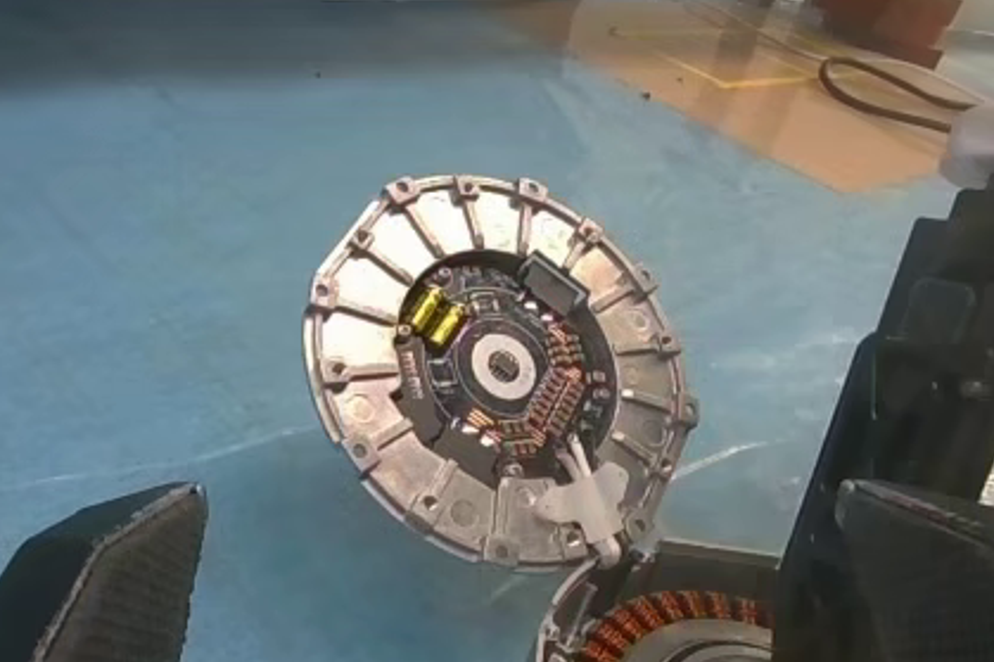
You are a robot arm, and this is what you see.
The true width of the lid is 0.091 metres.
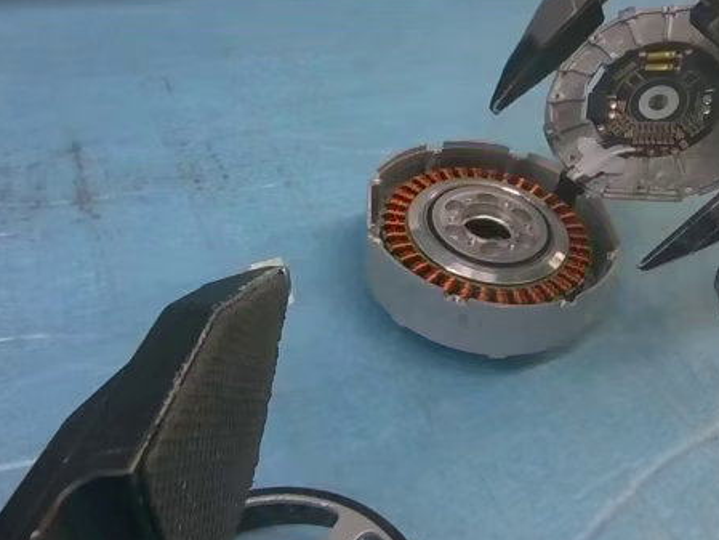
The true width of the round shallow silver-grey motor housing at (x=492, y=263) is 0.091 metres.
